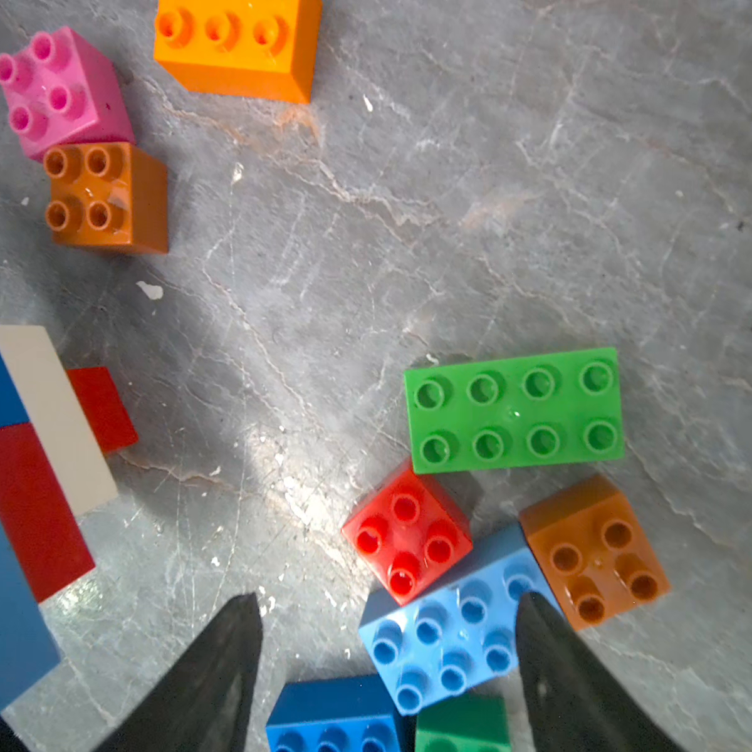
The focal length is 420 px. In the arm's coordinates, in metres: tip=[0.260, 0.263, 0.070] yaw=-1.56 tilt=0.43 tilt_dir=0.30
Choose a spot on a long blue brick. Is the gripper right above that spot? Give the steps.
Long blue brick: pixel (441, 643)
Where the gripper would land: (405, 535)
Error right in the picture ≈ 0.012 m
Error up in the picture ≈ -0.033 m
Picture right, in the arm's axes = (cos(yaw), sin(yaw)) = (cos(-1.56), sin(-1.56)) = (0.011, -1.000)
Picture up, in the arm's axes = (-sin(yaw), cos(yaw)) = (1.000, 0.011)
Move = error right × picture right + error up × picture up = 0.012 × (0.011, -1.000) + (-0.033) × (1.000, 0.011) = (-0.033, -0.012) m
New position = tip + move = (0.260, 0.263) + (-0.033, -0.012) = (0.227, 0.251) m
Length of the move = √((-0.033)² + (-0.012)²) = 0.035 m
Lined up (within 0.02 m)? 0.035 ≥ 0.02, so no
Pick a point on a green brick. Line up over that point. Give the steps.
Green brick: pixel (532, 411)
Where the gripper would land: (405, 535)
Error right in the picture ≈ 0.038 m
Error up in the picture ≈ 0.039 m
Picture right, in the arm's axes = (cos(yaw), sin(yaw)) = (cos(-1.56), sin(-1.56)) = (0.011, -1.000)
Picture up, in the arm's axes = (-sin(yaw), cos(yaw)) = (1.000, 0.011)
Move = error right × picture right + error up × picture up = 0.038 × (0.011, -1.000) + 0.039 × (1.000, 0.011) = (0.039, -0.038) m
New position = tip + move = (0.260, 0.263) + (0.039, -0.038) = (0.299, 0.225) m
Length of the move = √(0.039² + (-0.038)²) = 0.054 m
Lined up already (within 0.02 m)? 0.054 ≥ 0.02, so no
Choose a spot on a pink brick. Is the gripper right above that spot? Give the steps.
Pink brick: pixel (56, 79)
Where the gripper would land: (405, 535)
Error right in the picture ≈ -0.120 m
Error up in the picture ≈ 0.141 m
Picture right, in the arm's axes = (cos(yaw), sin(yaw)) = (cos(-1.56), sin(-1.56)) = (0.011, -1.000)
Picture up, in the arm's axes = (-sin(yaw), cos(yaw)) = (1.000, 0.011)
Move = error right × picture right + error up × picture up = -0.120 × (0.011, -1.000) + 0.141 × (1.000, 0.011) = (0.140, 0.122) m
New position = tip + move = (0.260, 0.263) + (0.140, 0.122) = (0.400, 0.385) m
Length of the move = √(0.140² + 0.122²) = 0.186 m
Lined up (within 0.02 m)? 0.186 ≥ 0.02, so no
